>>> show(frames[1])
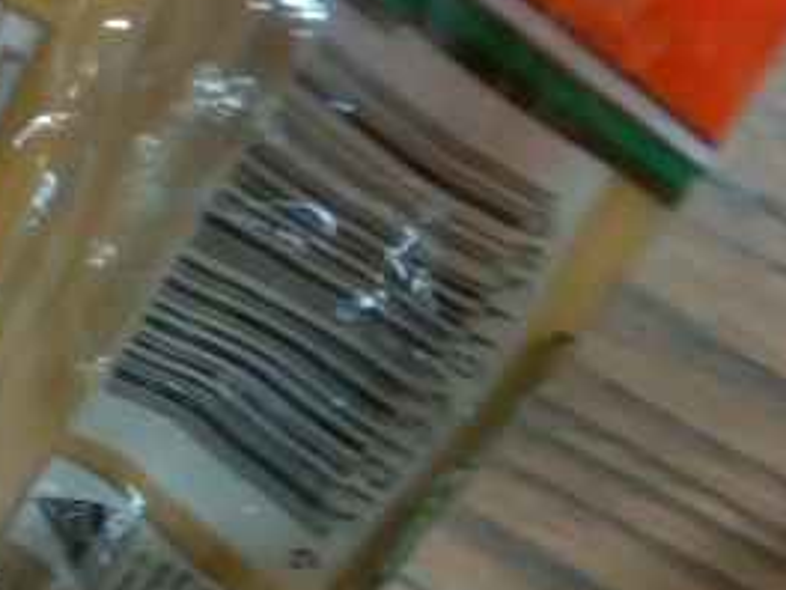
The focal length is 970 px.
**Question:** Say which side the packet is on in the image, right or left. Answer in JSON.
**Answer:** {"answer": "left"}

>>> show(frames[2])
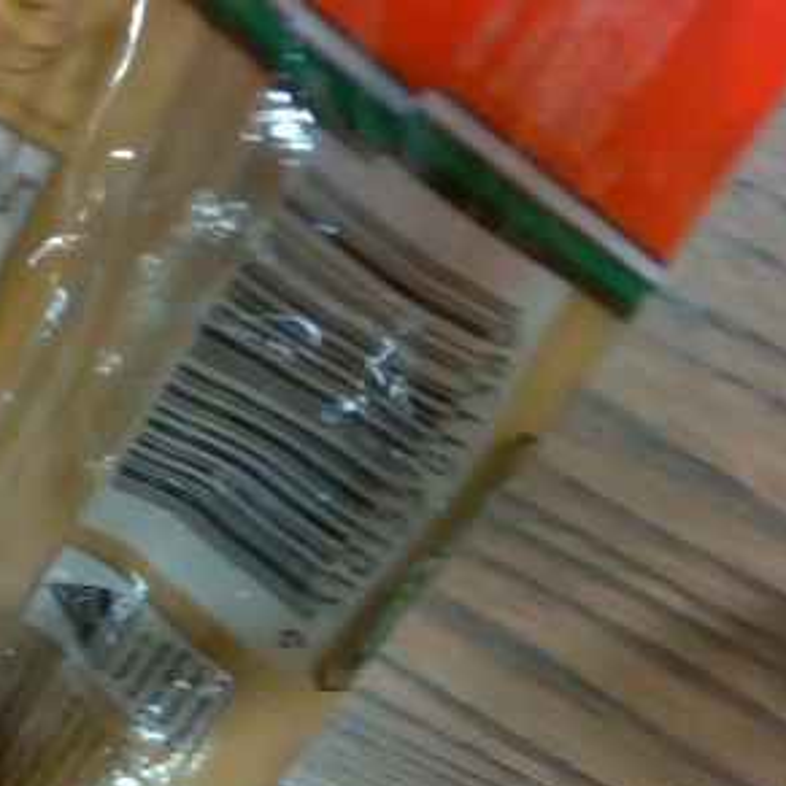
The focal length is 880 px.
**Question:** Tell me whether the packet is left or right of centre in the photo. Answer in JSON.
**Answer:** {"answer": "left"}

